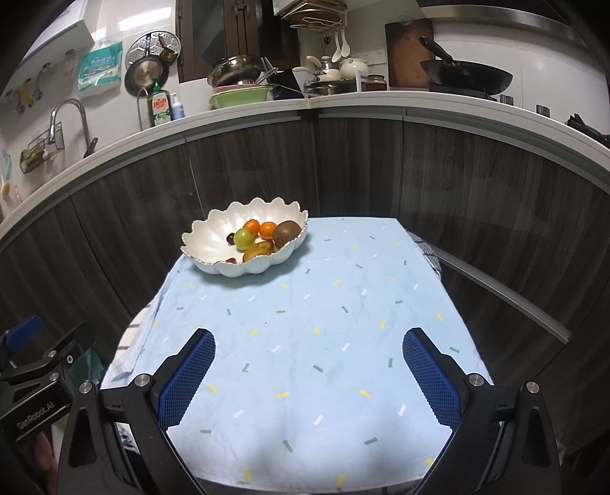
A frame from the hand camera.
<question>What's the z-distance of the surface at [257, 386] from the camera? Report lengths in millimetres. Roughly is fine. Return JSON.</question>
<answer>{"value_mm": 262}</answer>
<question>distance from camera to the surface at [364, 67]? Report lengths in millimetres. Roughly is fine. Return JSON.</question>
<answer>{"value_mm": 859}</answer>
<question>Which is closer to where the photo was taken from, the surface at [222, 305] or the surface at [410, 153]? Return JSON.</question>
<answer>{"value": "surface at [222, 305]"}</answer>
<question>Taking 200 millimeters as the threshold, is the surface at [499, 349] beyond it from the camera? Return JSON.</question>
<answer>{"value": true}</answer>
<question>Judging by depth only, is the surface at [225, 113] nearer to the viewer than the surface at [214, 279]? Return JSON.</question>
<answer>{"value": false}</answer>
